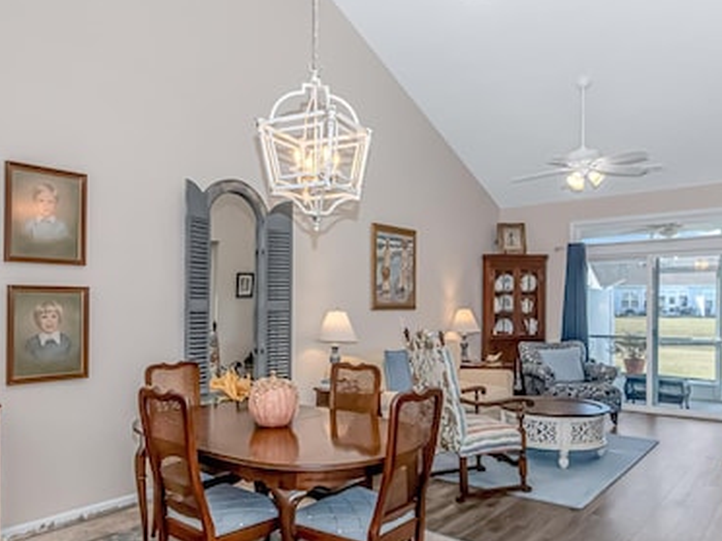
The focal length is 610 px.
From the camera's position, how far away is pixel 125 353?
3982mm

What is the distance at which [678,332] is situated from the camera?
7593 mm

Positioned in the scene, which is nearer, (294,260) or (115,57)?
(115,57)

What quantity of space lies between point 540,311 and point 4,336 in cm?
644

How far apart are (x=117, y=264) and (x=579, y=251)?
5.96 metres

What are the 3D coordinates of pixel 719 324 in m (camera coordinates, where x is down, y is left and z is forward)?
(0.65, -4.18, 7.30)

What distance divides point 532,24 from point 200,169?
10.3ft

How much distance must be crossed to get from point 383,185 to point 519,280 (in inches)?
110

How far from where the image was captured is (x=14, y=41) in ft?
11.5

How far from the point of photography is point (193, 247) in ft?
14.2

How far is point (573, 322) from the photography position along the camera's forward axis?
311 inches

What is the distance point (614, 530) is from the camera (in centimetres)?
366

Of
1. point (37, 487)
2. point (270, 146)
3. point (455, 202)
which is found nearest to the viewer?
point (270, 146)

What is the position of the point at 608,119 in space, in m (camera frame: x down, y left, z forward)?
(-1.51, -2.49, 6.40)

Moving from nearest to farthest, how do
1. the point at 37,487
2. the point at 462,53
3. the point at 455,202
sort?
the point at 37,487, the point at 462,53, the point at 455,202

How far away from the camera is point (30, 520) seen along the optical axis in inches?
136

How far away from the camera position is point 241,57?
15.6ft

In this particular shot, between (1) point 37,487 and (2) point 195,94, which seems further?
(2) point 195,94

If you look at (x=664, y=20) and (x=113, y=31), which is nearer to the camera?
(x=113, y=31)

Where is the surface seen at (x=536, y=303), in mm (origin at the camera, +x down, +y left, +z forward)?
(451, -2298, 8109)

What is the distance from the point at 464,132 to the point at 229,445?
5363 mm

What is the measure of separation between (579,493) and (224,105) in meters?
3.86

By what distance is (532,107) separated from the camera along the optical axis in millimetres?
6451
